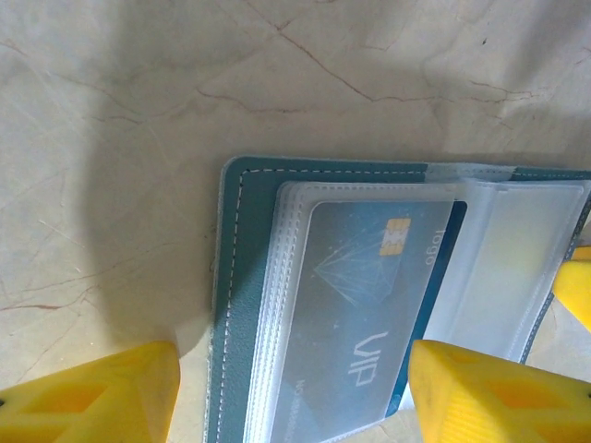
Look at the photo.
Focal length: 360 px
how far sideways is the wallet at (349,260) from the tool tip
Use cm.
Right 1.5 cm
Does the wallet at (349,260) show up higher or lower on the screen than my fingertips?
Higher
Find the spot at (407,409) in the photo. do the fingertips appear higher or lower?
Higher
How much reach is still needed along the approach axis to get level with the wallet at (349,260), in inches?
0.5 in
